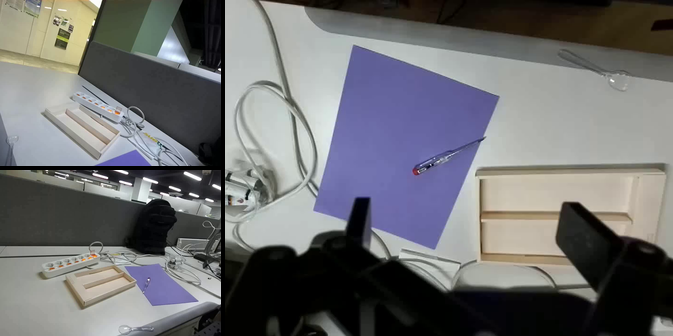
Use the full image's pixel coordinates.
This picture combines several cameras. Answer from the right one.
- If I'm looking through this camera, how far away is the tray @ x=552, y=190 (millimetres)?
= 606
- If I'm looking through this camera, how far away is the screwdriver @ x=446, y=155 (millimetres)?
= 624
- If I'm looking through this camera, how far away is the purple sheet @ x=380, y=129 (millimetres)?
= 633
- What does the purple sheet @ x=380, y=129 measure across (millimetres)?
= 260
